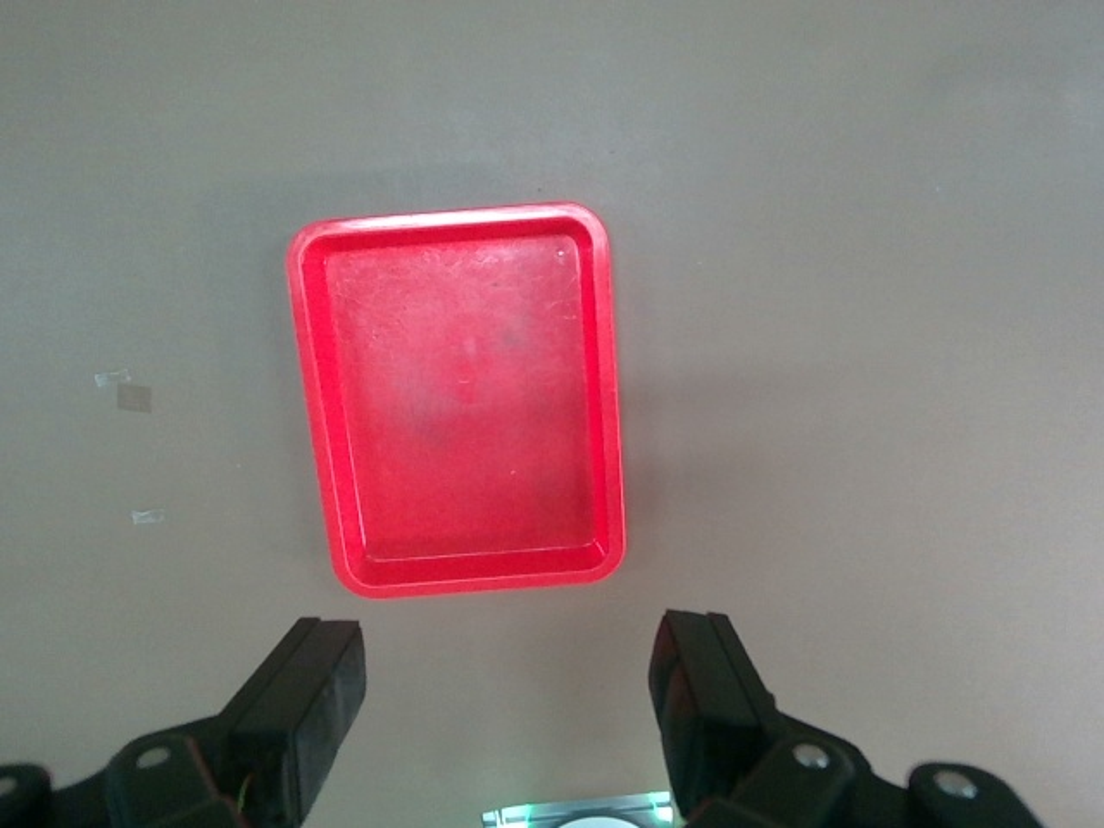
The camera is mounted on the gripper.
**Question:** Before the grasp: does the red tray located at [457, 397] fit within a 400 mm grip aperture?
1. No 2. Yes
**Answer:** 2

